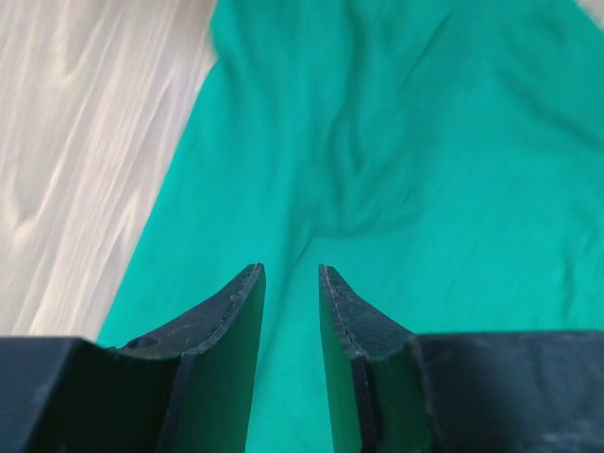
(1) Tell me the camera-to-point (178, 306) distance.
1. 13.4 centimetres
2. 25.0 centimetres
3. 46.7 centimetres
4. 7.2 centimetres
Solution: 2
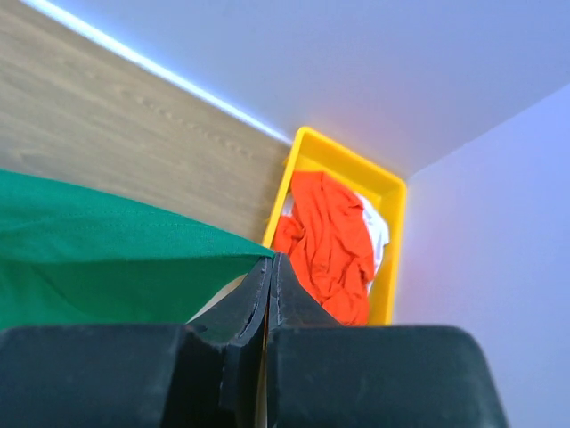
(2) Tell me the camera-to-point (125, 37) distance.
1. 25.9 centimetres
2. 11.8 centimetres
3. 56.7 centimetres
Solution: 3
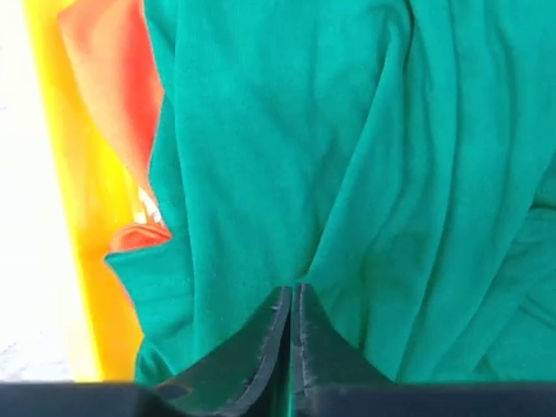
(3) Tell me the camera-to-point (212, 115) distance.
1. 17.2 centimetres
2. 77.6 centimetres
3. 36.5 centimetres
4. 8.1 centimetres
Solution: 1
